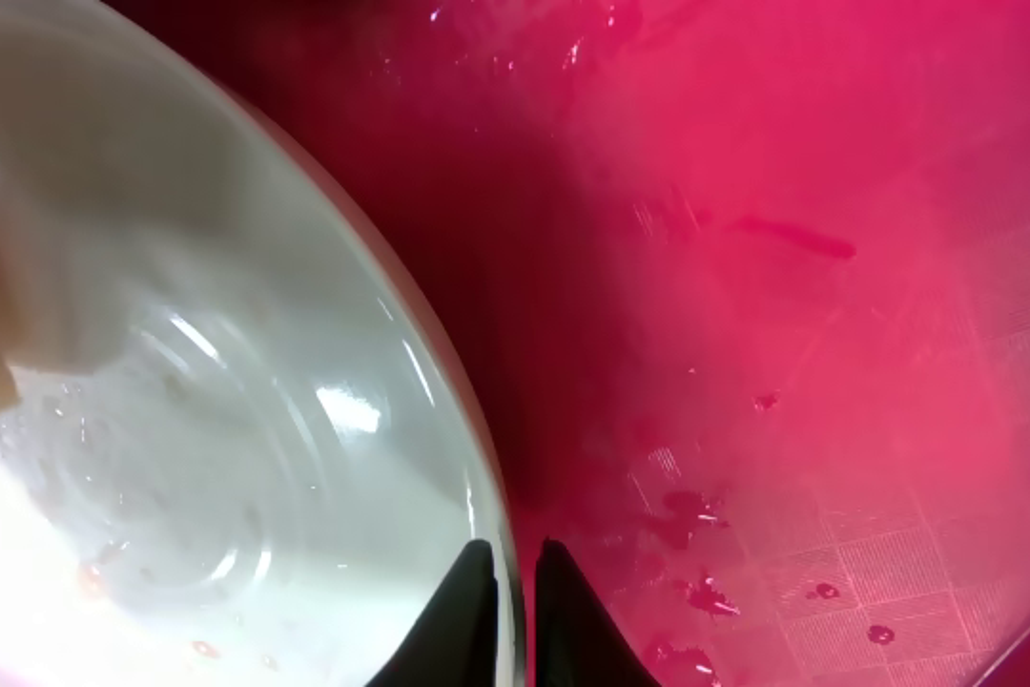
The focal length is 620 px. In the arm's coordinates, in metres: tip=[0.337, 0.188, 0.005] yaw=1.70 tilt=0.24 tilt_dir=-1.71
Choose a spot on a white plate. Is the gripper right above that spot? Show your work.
White plate: at (197, 525)
Where the gripper would land: (532, 516)
Offset right in the picture: about -0.067 m
Offset up in the picture: about -0.012 m
Picture right, in the arm's axes = (cos(yaw), sin(yaw)) = (cos(1.70), sin(1.70)) = (-0.129, 0.992)
Picture up, in the arm's axes = (-sin(yaw), cos(yaw)) = (-0.992, -0.129)
Move = offset right * picture right + offset up * picture up = -0.067 * (-0.129, 0.992) + (-0.012) * (-0.992, -0.129) = (0.021, -0.065) m
Goal = tip + move = (0.337, 0.188) + (0.021, -0.065) = (0.358, 0.123) m
Distance to move = sqrt(0.021^2 + (-0.065)^2) = 0.068 m
Lined up (within 0.02 m)? 0.068 >= 0.02, so no
